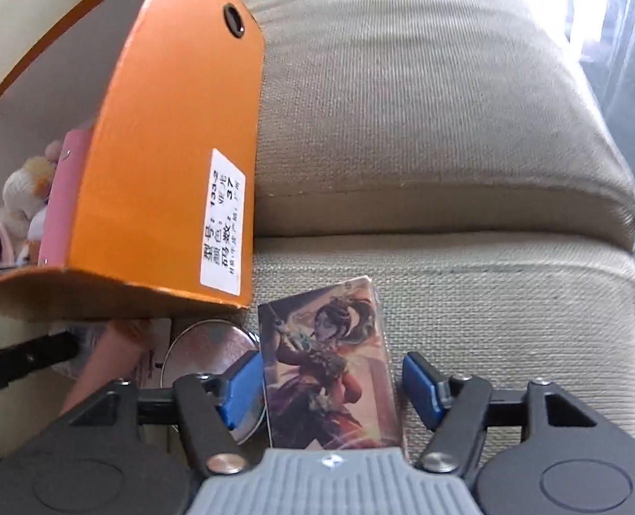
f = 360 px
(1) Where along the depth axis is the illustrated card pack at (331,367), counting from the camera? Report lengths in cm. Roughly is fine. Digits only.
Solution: 13
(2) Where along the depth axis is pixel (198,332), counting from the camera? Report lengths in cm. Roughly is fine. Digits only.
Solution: 19
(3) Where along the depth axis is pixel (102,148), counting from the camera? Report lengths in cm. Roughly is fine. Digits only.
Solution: 10
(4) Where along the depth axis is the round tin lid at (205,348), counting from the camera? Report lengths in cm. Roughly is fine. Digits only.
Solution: 18
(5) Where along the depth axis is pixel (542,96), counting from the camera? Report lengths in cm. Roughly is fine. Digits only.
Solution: 18
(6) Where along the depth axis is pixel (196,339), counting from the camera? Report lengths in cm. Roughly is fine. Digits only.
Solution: 18
